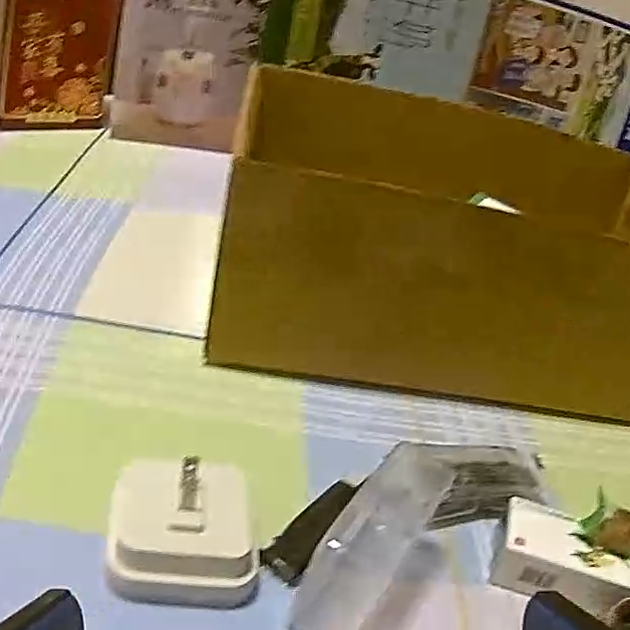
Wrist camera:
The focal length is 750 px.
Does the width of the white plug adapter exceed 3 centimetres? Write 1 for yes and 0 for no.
1

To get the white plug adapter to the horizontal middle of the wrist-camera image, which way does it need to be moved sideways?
right

